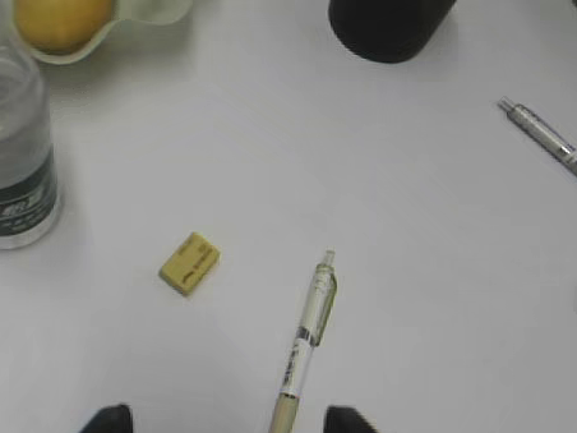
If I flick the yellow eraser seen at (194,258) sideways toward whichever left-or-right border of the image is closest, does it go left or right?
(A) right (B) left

B

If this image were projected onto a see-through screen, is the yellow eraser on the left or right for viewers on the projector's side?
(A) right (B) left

B

